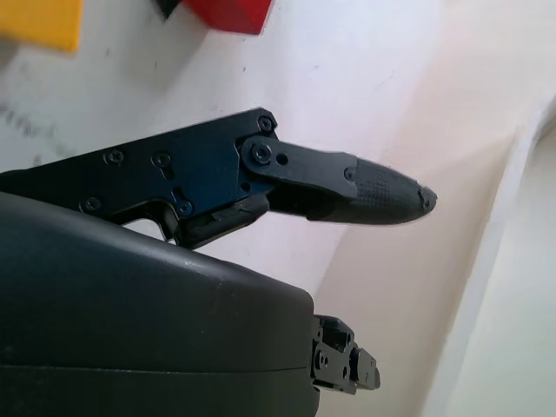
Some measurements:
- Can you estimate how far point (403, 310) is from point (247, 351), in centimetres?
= 51.3
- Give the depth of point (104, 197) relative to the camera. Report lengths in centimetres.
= 7.2
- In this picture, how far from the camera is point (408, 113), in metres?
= 0.660
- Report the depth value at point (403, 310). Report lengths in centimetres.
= 53.0
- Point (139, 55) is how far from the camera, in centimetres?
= 20.7
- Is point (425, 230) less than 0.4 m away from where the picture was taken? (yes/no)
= No
